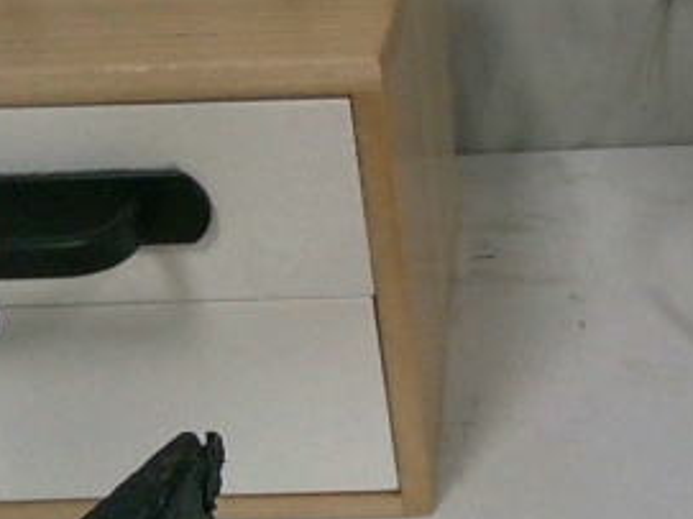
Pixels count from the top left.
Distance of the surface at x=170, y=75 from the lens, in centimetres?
33.6
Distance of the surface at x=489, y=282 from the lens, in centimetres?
58.4
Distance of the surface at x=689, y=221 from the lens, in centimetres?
60.8
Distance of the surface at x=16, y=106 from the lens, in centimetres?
34.9
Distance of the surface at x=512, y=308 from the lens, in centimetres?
56.0
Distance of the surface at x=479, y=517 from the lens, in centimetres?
43.7
